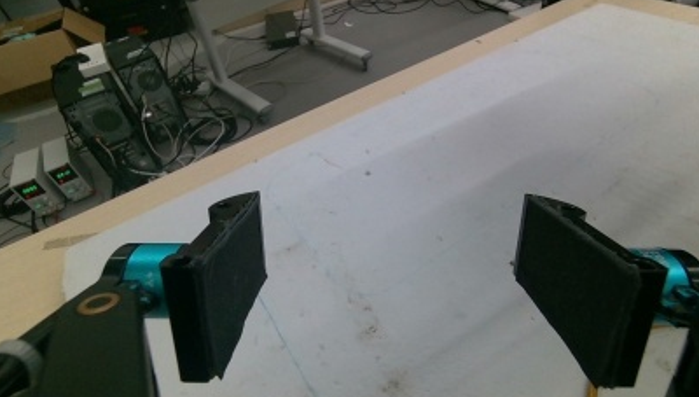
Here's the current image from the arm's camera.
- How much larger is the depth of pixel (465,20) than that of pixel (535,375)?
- 6 feet
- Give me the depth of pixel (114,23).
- 7 feet
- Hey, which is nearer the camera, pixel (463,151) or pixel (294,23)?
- pixel (463,151)
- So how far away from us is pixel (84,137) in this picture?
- 4 feet
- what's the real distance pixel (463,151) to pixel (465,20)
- 7 feet
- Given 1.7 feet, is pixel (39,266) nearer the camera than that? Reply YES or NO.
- YES
